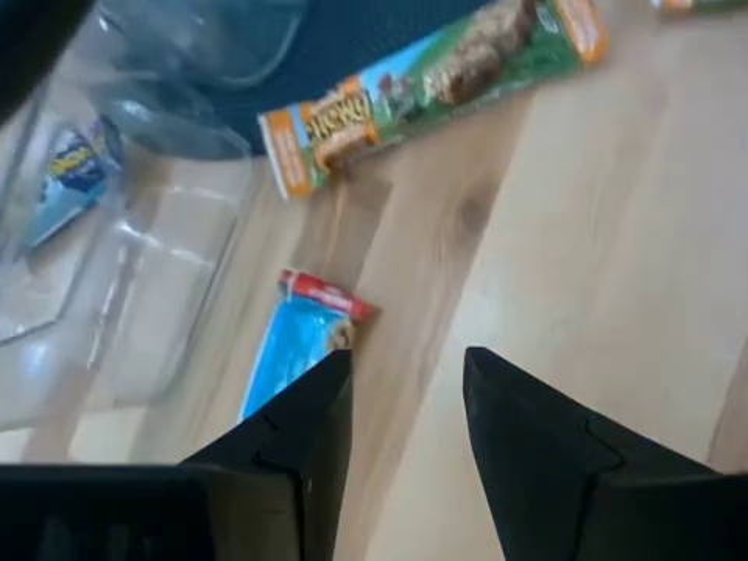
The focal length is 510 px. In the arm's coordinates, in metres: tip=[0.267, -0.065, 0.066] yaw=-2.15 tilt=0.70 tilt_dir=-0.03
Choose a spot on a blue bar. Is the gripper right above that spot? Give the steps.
Blue bar: at (296, 331)
Where the gripper would land: (483, 387)
Error right in the picture: about -0.068 m
Error up in the picture: about 0.021 m
Picture right, in the arm's axes = (cos(yaw), sin(yaw)) = (cos(-2.15), sin(-2.15)) = (-0.547, -0.837)
Picture up, in the arm's axes = (-sin(yaw), cos(yaw)) = (0.837, -0.547)
Move = error right * picture right + error up * picture up = -0.068 * (-0.547, -0.837) + 0.021 * (0.837, -0.547) = (0.055, 0.045) m
Goal = tip + move = (0.267, -0.065) + (0.055, 0.045) = (0.322, -0.020) m
Distance to move = sqrt(0.055^2 + 0.045^2) = 0.071 m
Lined up (within 0.02 m)? 0.071 >= 0.02, so no
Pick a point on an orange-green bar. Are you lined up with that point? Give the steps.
Orange-green bar: at (432, 78)
Where the gripper would land: (483, 387)
Error right in the picture: about -0.008 m
Error up in the picture: about 0.114 m
Picture right, in the arm's axes = (cos(yaw), sin(yaw)) = (cos(-2.15), sin(-2.15)) = (-0.547, -0.837)
Picture up, in the arm's axes = (-sin(yaw), cos(yaw)) = (0.837, -0.547)
Move = error right * picture right + error up * picture up = -0.008 * (-0.547, -0.837) + 0.114 * (0.837, -0.547) = (0.100, -0.056) m
Goal = tip + move = (0.267, -0.065) + (0.100, -0.056) = (0.367, -0.121) m
Distance to move = sqrt(0.100^2 + (-0.056)^2) = 0.115 m
Lined up (within 0.02 m)? 0.115 >= 0.02, so no
